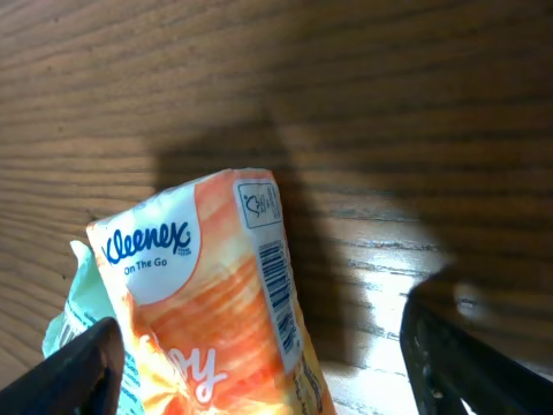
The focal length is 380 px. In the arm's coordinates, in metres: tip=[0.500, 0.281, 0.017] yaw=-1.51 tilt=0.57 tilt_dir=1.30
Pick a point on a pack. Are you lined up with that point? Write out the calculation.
Pack: pixel (279, 380)
Going straight down, the gripper lands at: (251, 343)
Error right in the picture ~ 0.013 m
Error up in the picture ~ 0.000 m
Picture right, in the arm's axes = (cos(yaw), sin(yaw)) = (cos(-1.51), sin(-1.51)) = (0.061, -0.998)
Picture up, in the arm's axes = (-sin(yaw), cos(yaw)) = (0.998, 0.061)
Move = error right * picture right + error up * picture up = 0.013 * (0.061, -0.998) + 0.000 * (0.998, 0.061) = (0.001, -0.013) m
Goal = tip + move = (0.500, 0.281) + (0.001, -0.013) = (0.501, 0.268) m
Distance to move = sqrt(0.001**2 + (-0.013)**2) = 0.013 m
Lined up (within 0.02 m)? 0.013 < 0.02, so yes
